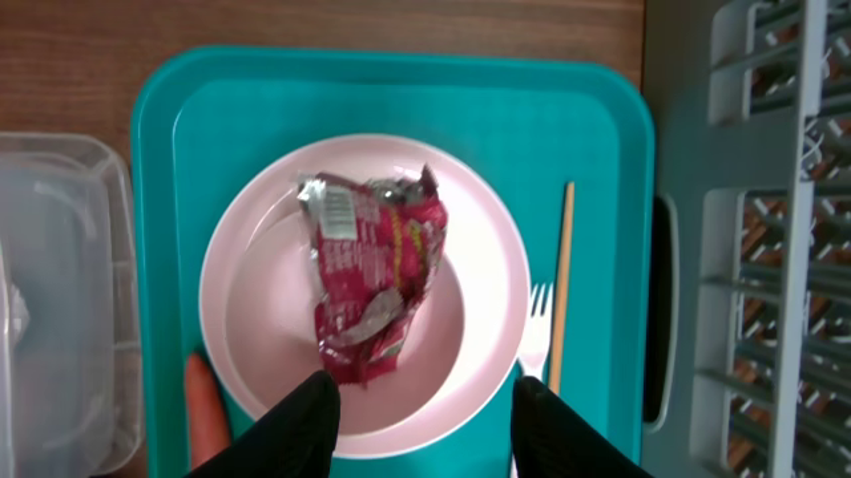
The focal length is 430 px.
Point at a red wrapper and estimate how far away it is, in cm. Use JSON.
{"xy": [376, 219], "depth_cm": 19.7}
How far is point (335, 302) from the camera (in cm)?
22.8
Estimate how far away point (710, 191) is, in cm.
23.3
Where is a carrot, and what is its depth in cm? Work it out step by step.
Location: (208, 422)
Opposite edges: (188, 411), (222, 408)
Size in pixels = √((222 − 188)² + (411 − 408)²) = 34 px
Real size ≈ 1.8 cm
Depth = focal length × real size / size in pixels = 430 × 1.8 / 34 = 22.8 cm
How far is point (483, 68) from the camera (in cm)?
25.1
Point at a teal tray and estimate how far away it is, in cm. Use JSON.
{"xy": [541, 121], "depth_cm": 27.0}
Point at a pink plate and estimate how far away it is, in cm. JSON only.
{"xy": [418, 402], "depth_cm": 23.4}
